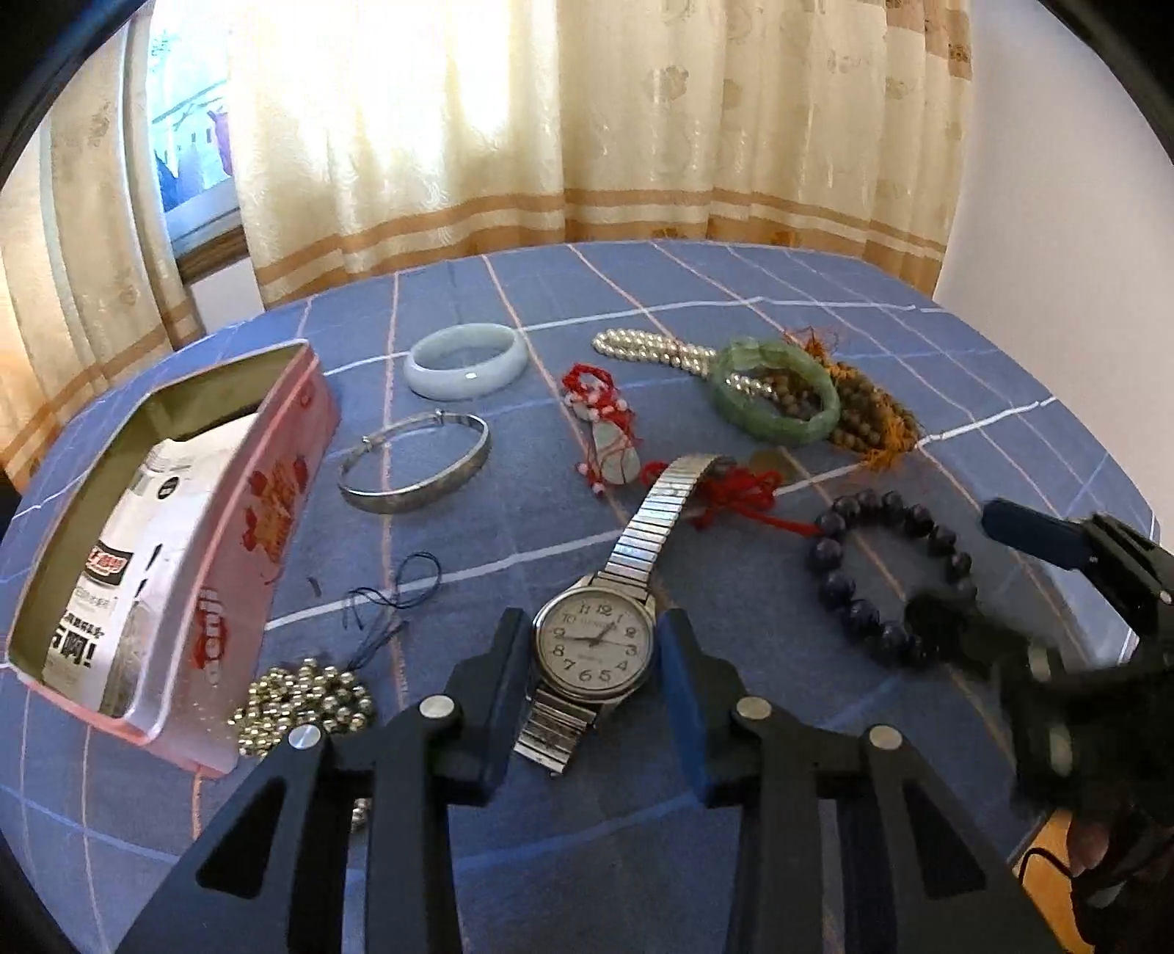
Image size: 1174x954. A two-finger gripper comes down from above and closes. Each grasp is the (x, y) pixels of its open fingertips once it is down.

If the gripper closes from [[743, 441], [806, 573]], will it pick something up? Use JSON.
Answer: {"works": false, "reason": "slips"}

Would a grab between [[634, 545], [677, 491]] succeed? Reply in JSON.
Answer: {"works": false, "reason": "finger_hits_object"}

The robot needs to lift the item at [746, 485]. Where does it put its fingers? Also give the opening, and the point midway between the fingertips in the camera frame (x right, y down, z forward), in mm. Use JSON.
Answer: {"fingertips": [[668, 441], [706, 581]], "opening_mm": 72, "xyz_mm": [36, -2, 167]}

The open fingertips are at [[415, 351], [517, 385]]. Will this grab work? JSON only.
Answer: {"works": true}

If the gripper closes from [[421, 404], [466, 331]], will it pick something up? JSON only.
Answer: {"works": true}

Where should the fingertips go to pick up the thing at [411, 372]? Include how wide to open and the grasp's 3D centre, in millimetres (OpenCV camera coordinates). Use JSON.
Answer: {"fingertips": [[390, 379], [541, 348]], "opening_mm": 90, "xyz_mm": [-72, -83, 243]}

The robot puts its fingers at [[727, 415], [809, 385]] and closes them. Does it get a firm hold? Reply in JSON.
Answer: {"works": true}

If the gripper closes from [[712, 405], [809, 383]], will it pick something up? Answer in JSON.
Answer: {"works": true}

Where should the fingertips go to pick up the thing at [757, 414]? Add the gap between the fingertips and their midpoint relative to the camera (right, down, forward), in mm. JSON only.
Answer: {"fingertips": [[704, 363], [836, 448]], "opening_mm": 87, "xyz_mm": [88, -53, 211]}

